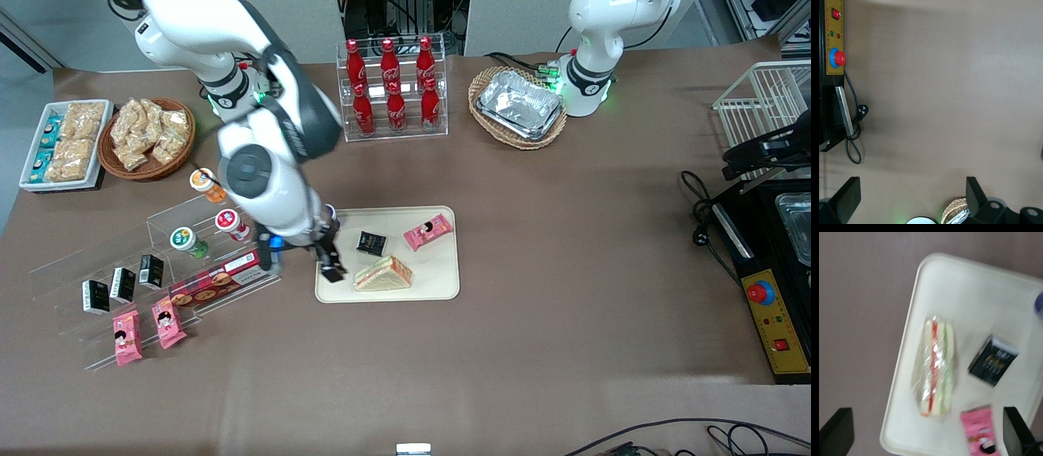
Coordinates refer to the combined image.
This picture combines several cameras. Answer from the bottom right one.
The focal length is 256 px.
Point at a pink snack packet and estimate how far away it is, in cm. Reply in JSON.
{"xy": [981, 445], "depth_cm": 47.2}
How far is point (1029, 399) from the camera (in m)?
0.470
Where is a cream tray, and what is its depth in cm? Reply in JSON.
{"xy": [950, 288], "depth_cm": 41.6}
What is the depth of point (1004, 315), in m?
0.429
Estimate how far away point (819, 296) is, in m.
0.421
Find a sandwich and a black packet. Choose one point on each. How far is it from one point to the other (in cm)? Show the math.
Sandwich: pixel (936, 366), depth ≈ 42.9 cm
Black packet: pixel (992, 360), depth ≈ 41.8 cm
Offset across the image ≈ 9.2 cm
Depth offset = 42.9 − 41.8 = 1.1 cm
Straight-line distance = √(offset across the image² + depth offset²) = √(9.2² + 1.1²) = 9.3 cm
